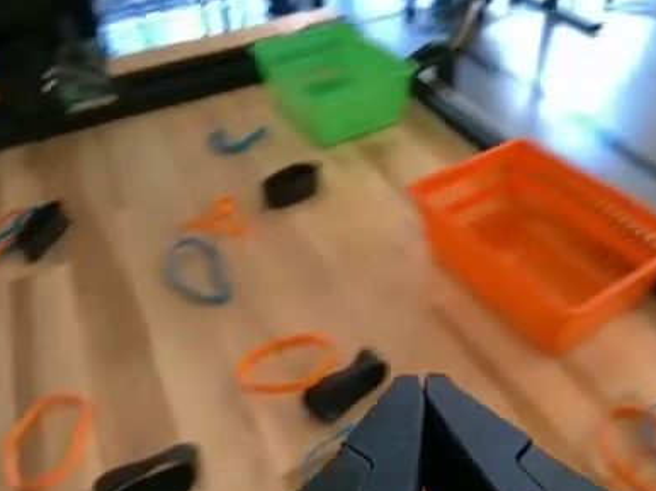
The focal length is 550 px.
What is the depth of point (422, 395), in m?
0.09
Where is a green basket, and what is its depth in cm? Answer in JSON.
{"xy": [335, 104], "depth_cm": 49.7}
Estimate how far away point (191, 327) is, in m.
0.38
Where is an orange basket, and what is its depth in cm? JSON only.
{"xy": [551, 242], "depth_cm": 41.3}
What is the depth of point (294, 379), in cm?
34.3
